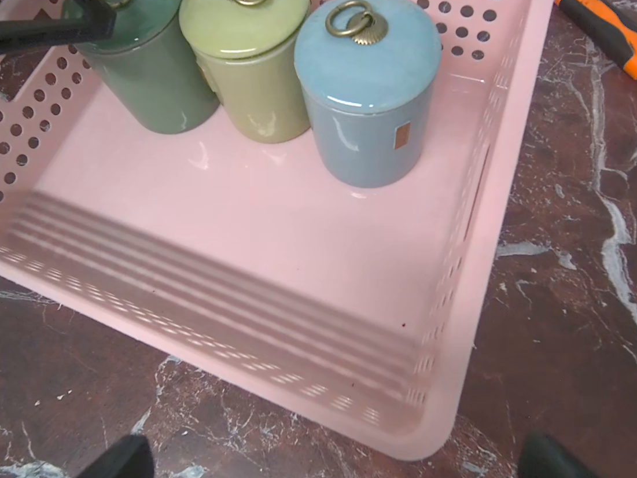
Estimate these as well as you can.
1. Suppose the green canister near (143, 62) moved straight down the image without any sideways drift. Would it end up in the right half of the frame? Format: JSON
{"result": "no"}
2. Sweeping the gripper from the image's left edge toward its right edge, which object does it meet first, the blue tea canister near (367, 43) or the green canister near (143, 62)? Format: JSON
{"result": "the green canister"}
